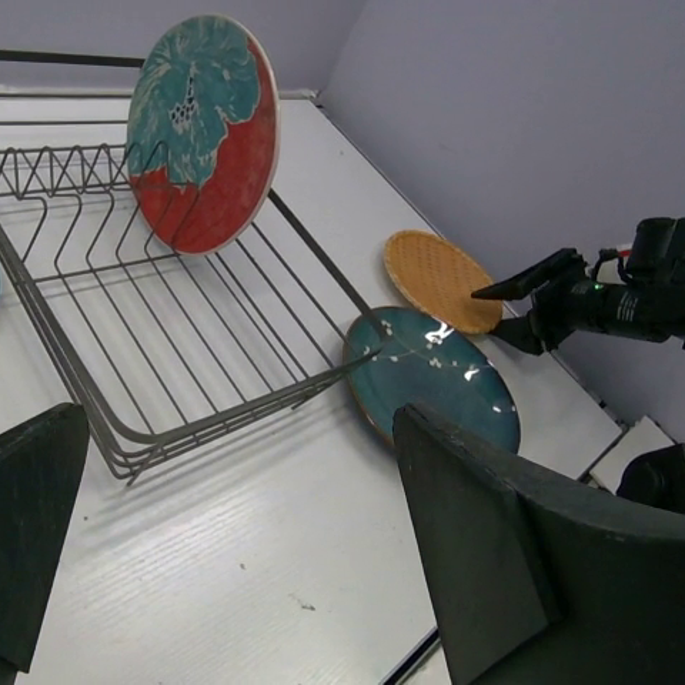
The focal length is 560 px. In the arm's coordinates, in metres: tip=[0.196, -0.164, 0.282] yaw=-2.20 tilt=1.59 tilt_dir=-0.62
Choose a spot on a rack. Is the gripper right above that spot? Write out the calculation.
Rack: at (187, 348)
Where the gripper would land: (90, 646)
Gap right in the picture ≈ 0.040 m
Gap up in the picture ≈ 0.251 m
Picture right, in the arm's axes = (cos(yaw), sin(yaw)) = (cos(-2.20), sin(-2.20)) = (-0.589, -0.808)
Picture up, in the arm's axes = (-sin(yaw), cos(yaw)) = (0.808, -0.589)
Move = gap right · picture right + gap up · picture up = 0.040 · (-0.589, -0.808) + 0.251 · (0.808, -0.589) = (0.179, -0.180) m
Goal = tip + move = (0.196, -0.164) + (0.179, -0.180) = (0.375, -0.344) m
Length of the move = √(0.179² + (-0.180)²) = 0.254 m
Lined up (within 0.02 m)? 0.254 ≥ 0.02, so no
